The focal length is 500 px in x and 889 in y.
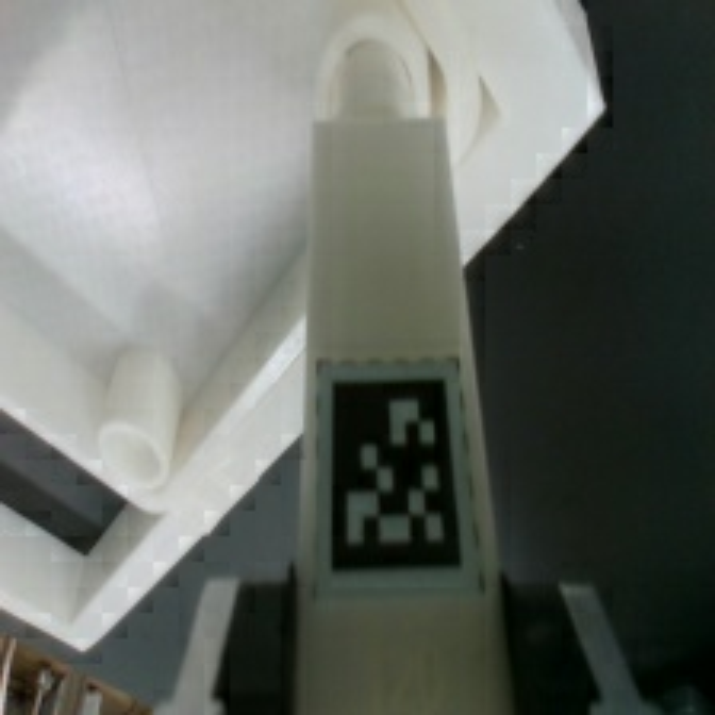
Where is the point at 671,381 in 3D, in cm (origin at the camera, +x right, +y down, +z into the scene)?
(14.5, 0.8, 23.7)

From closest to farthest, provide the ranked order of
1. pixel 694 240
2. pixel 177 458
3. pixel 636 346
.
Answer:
1. pixel 694 240
2. pixel 636 346
3. pixel 177 458

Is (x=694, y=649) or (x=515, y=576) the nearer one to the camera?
(x=515, y=576)

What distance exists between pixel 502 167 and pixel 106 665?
0.476 m

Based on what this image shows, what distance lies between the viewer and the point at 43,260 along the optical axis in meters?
0.222

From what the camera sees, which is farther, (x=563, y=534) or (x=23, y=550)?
(x=23, y=550)

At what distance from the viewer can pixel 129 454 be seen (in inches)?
9.86

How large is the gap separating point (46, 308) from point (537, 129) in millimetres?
219

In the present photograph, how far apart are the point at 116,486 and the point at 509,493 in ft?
0.692

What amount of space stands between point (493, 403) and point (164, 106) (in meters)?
0.168

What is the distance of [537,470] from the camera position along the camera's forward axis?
27.8 centimetres

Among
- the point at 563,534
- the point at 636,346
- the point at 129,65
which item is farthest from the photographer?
the point at 563,534

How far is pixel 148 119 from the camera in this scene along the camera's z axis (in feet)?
0.606

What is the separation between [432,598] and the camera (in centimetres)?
8.0

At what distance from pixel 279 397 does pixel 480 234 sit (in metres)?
0.094

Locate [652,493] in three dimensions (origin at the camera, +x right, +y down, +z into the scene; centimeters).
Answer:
(16.1, 4.4, 28.1)

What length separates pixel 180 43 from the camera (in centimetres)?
16.9

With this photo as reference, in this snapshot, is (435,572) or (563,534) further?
(563,534)

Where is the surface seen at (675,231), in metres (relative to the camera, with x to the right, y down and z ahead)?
(0.122, -0.026, 0.197)

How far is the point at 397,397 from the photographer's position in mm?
90

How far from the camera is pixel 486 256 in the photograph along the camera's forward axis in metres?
0.210

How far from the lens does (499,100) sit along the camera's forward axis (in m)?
0.142

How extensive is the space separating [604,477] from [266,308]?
7.48 inches
